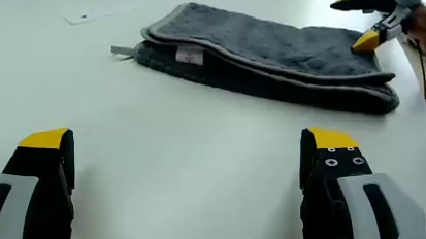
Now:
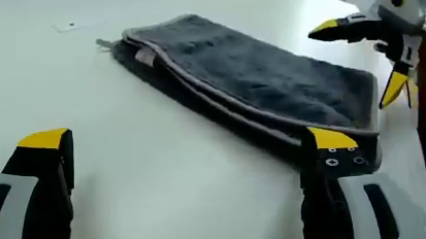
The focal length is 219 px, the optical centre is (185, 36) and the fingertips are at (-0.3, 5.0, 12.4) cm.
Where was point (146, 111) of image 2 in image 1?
[160, 102]
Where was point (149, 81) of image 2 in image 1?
[162, 70]
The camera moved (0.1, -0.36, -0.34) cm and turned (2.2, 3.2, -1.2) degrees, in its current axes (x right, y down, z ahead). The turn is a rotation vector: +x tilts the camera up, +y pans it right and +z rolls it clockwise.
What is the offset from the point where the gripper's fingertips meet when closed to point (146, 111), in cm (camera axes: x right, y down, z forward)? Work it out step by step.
In image 1: (160, 102)
Lens distortion: small
Without the rotation = (160, 102) rotated by (-2.2, -3.2, 1.2) degrees = (146, 111)
Disparity in x = 146 - 146 = 0 px, too small to triangulate
Depth ≈ 19.9 cm
Right of the camera ≈ -3.7 cm
Down from the camera ≈ 7.3 cm
Offset = (right, down, depth) - fingertips = (-3.7, 7.3, 19.9) - (-0.3, 5.0, 12.4) = (-3.4, 2.3, 7.5) cm
If I closed now, would that point be between the fingertips? no
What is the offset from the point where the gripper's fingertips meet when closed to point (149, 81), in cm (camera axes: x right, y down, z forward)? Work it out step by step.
In image 1: (162, 70)
Lens distortion: small
Without the rotation = (162, 70) rotated by (-2.2, -3.2, 1.2) degrees = (149, 78)
Disparity in y = 78 - 81 = -3 px, too small to triangulate
Depth ≈ 24.5 cm
Right of the camera ≈ -4.2 cm
Down from the camera ≈ 5.2 cm
Offset = (right, down, depth) - fingertips = (-4.2, 5.2, 24.5) - (-0.3, 5.0, 12.4) = (-3.9, 0.2, 12.1) cm
If I closed now, would that point be between the fingertips? no
